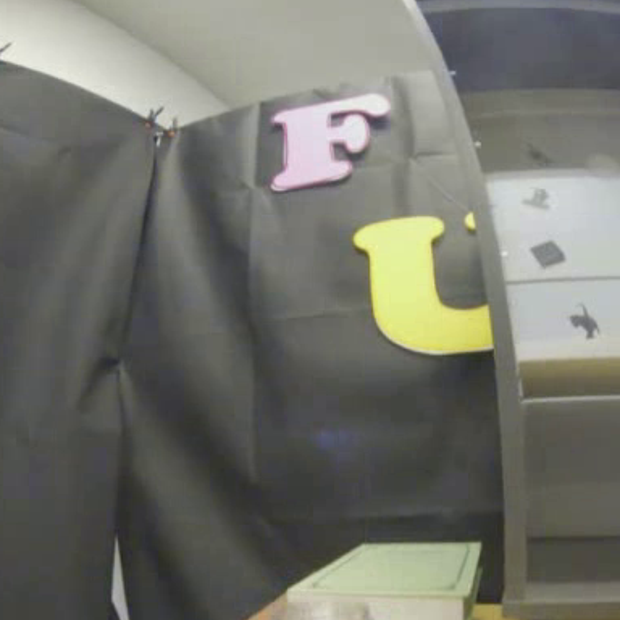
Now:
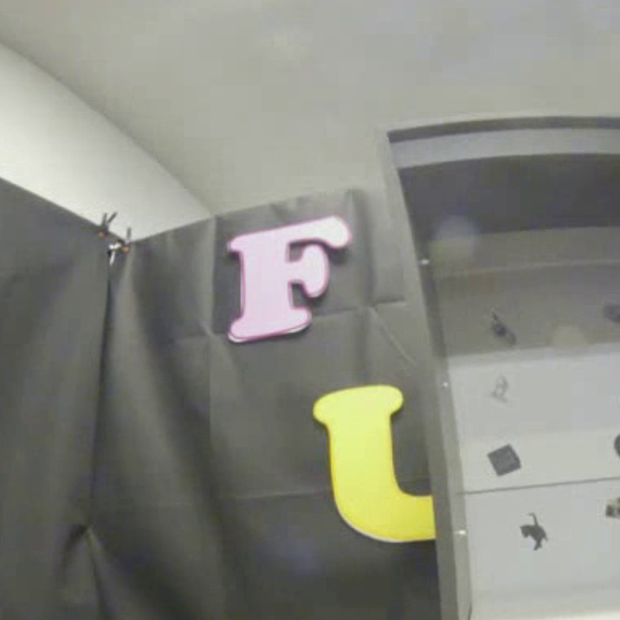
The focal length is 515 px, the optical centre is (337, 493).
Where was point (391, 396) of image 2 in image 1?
[432, 225]
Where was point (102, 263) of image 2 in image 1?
[148, 146]
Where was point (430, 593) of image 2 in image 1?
[483, 404]
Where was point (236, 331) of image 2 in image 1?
[278, 183]
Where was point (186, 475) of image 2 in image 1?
[222, 309]
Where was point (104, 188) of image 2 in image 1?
[149, 97]
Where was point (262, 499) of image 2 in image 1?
[299, 326]
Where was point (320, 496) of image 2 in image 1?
[359, 314]
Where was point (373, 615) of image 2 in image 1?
[414, 442]
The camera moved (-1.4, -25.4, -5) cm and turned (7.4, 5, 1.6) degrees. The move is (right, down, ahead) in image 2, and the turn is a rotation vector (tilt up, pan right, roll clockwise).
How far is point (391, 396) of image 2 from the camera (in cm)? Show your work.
Same point in image 1: (432, 225)
Lens distortion: too large to triangulate
Depth by eye ≈ 99.6 cm
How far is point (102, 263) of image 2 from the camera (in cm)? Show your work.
Same point in image 1: (148, 146)
Lens distortion: too large to triangulate
Depth by eye ≈ 119.7 cm
